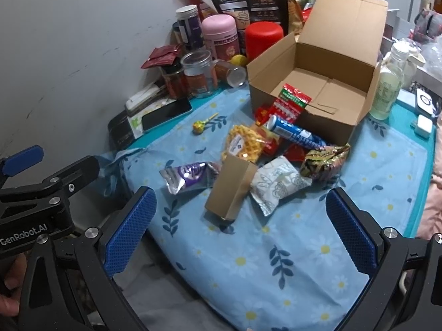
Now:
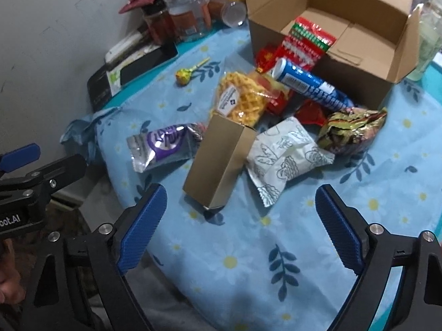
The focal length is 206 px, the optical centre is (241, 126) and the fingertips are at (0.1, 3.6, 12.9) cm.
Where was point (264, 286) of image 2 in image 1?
[267, 278]
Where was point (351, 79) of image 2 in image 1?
[324, 126]
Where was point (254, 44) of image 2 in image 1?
[252, 103]
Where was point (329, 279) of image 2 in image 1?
[317, 269]
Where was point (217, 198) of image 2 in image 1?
[230, 213]
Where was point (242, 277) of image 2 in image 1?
[250, 272]
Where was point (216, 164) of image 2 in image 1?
[230, 188]
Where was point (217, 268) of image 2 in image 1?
[231, 266]
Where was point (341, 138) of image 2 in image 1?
[315, 167]
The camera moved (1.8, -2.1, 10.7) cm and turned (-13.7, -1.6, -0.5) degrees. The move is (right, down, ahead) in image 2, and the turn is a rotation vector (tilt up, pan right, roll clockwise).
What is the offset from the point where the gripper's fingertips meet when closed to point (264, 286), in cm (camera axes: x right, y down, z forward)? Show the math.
Same point in image 1: (267, 278)
Lens distortion: noticeable, but triangulation still works here
Corrected for the turn = (267, 278) rotated by (13.7, 1.6, 0.5) degrees = (268, 213)
Shift in y = 213 - 286 = -73 px
Pixels from centre = 213 - 126 = 87 px
Depth = (focal length * move down - pixels from centre * move ahead) / shift = (206 * (-2.1) - 87 * 10.7) / (-73) = (-432.6 - 930.9) / (-73) = -1363.5 / (-73) = 18.7 cm
Right of the camera: about 2.7 cm
Down from the camera: about 18.7 cm
Offset = (right, down, depth) - fingertips = (2.7, 18.7, 18.7) - (0.1, 3.6, 12.9) = (2.6, 15.1, 5.8) cm
Between the fingers? no
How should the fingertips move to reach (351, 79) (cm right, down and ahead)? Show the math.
Same point in image 1: (324, 126)
Lens distortion: too large to triangulate
Estimated depth: about 23.4 cm
Right of the camera: about 14.3 cm
Down from the camera: about -6.2 cm
Offset = (right, down, depth) - fingertips = (14.3, -6.2, 23.4) - (0.1, 3.6, 12.9) = (14.2, -9.8, 10.5) cm
Between the fingers? no
